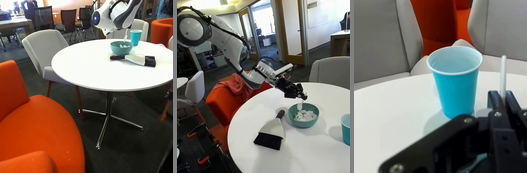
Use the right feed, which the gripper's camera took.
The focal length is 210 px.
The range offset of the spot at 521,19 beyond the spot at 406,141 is 0.700 m.
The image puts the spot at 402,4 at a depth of 0.958 m.
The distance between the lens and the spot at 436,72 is 0.337 m.
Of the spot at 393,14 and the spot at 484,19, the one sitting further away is the spot at 484,19.
